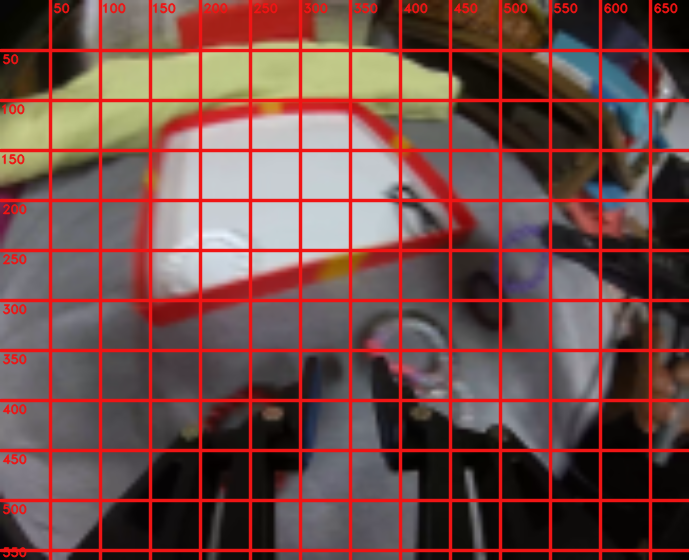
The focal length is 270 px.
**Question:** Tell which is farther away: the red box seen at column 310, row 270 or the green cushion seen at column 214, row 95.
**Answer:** Farther: the green cushion

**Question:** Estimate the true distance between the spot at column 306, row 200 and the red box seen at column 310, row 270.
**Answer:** I'd say 8.5 cm.

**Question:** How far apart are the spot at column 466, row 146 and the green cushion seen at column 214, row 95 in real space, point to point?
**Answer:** Roughly 40.3 cm.

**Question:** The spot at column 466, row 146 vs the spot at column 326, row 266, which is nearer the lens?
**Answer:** Looks like the spot at column 326, row 266.

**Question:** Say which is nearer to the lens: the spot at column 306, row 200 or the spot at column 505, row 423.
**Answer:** the spot at column 505, row 423

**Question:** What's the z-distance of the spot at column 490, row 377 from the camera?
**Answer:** It's 16.7 cm away.

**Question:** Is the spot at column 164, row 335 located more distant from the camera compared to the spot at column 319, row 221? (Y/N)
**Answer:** N

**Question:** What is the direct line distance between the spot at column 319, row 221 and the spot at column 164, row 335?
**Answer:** It's about 14.3 cm.

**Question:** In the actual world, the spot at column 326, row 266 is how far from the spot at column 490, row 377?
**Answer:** Somewhere around 14.3 cm.

